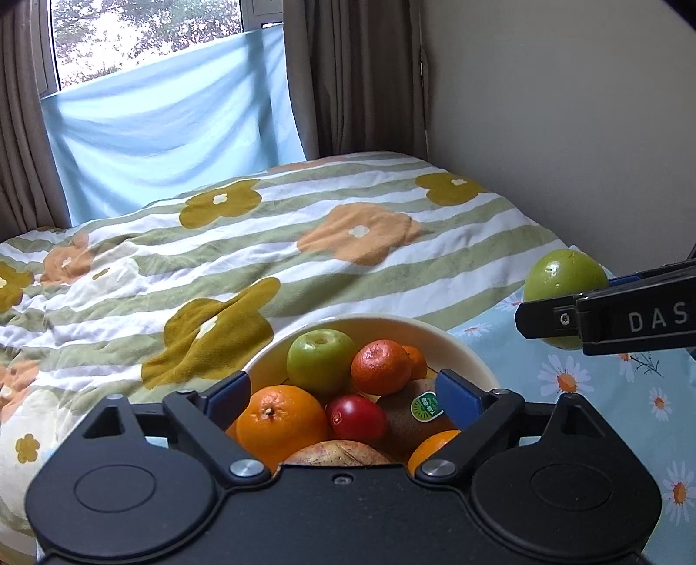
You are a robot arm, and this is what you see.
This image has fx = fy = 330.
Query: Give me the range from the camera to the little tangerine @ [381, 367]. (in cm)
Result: 20.3
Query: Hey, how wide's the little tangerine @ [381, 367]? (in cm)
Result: 4.0
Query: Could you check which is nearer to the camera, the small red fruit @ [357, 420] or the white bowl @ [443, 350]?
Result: small red fruit
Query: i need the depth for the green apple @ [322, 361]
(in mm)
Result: 216
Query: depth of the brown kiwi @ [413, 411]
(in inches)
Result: 7.6
